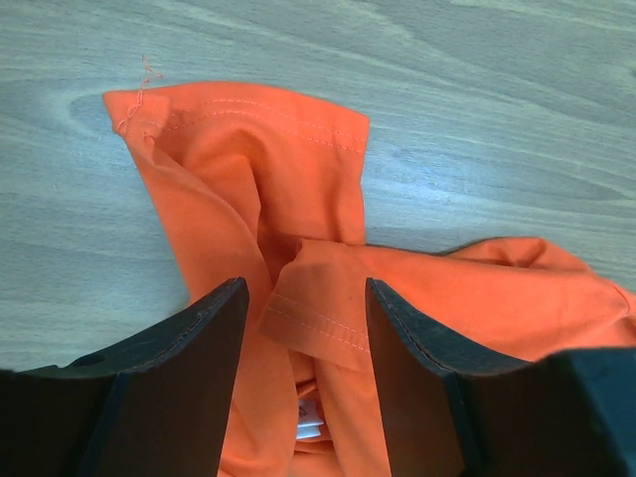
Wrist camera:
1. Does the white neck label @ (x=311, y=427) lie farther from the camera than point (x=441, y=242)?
no
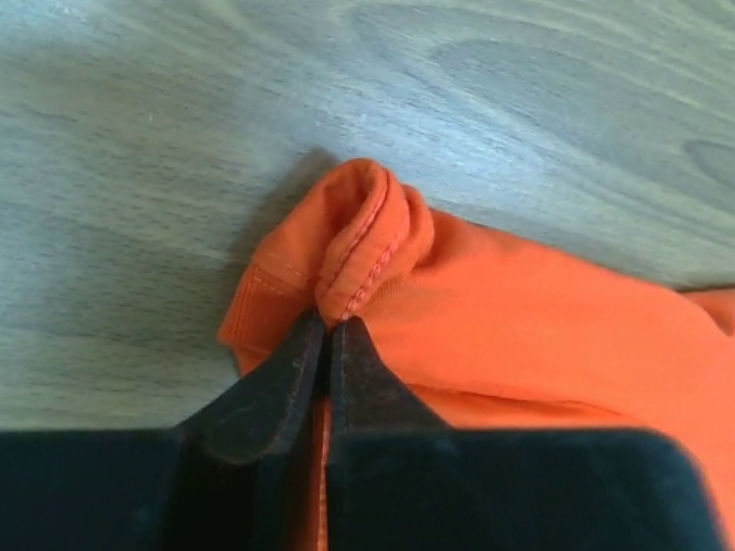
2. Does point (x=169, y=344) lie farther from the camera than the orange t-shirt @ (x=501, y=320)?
no
